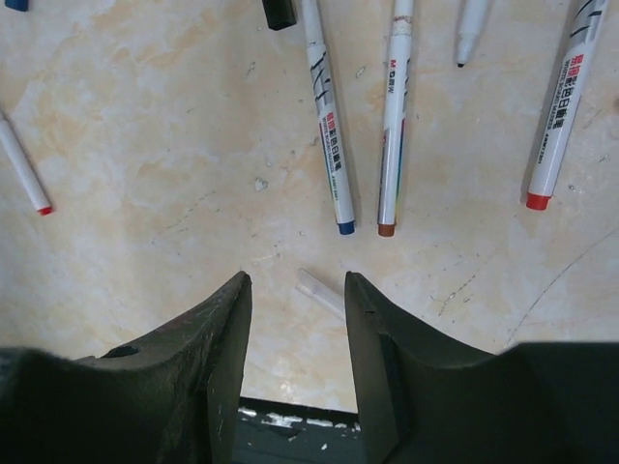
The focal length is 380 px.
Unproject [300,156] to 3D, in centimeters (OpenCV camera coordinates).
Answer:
(-0.5, -4.5, 21.7)

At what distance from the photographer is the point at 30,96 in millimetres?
261

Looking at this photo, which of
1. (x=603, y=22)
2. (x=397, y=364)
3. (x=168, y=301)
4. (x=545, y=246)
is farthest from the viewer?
(x=168, y=301)

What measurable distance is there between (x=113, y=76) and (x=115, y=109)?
20 mm

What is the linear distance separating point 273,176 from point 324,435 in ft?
0.632

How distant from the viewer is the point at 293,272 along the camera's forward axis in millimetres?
243

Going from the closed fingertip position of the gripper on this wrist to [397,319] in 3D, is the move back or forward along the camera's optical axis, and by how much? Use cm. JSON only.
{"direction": "back", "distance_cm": 4.8}

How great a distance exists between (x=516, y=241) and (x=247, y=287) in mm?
144

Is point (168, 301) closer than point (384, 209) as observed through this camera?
No

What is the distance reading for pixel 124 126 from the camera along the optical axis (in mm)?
246

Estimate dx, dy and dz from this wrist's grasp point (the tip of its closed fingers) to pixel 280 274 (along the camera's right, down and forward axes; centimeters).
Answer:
(-1.5, 0.5, 9.7)

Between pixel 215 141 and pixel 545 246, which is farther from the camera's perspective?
pixel 215 141

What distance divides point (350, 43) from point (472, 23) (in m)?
0.057

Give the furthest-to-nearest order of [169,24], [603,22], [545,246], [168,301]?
[168,301] → [169,24] → [545,246] → [603,22]

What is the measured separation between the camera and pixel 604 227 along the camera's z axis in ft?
0.600

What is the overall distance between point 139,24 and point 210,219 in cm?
12.2

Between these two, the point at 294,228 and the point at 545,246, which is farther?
the point at 294,228

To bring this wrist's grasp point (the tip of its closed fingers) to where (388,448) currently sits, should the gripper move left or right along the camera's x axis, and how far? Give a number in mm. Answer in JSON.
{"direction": "right", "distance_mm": 19}

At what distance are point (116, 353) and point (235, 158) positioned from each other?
0.548ft

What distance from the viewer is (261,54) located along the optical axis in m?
0.205

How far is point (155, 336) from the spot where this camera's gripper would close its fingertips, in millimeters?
67

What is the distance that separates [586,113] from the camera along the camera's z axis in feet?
0.559

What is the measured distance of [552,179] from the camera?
17.5 cm

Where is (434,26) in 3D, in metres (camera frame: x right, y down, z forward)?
(0.059, -0.098, 0.177)

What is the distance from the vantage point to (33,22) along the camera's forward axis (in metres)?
0.241

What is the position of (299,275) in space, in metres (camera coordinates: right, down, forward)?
(-0.006, 0.025, 0.242)

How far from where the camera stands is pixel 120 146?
25.2 cm
